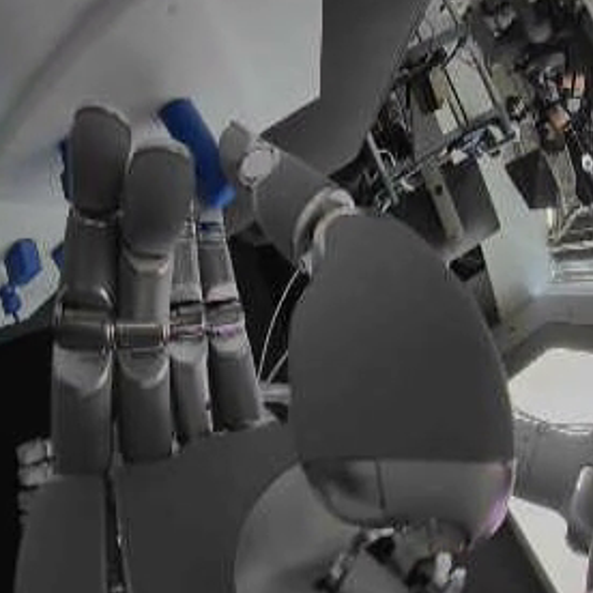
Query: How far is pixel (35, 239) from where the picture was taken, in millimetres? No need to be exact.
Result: Roughly 131 mm.
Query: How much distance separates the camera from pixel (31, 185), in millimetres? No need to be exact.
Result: Close to 93 mm.
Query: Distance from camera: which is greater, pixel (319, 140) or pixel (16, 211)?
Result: Pixel (319, 140), I'd say.
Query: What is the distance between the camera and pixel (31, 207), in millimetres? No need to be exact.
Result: The depth is 106 mm.
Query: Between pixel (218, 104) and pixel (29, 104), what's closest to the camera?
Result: Pixel (29, 104), I think.
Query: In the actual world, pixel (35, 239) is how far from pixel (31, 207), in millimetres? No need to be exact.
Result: Best guess: 36 mm.
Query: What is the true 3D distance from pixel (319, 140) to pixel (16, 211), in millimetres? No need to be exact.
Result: roughly 303 mm
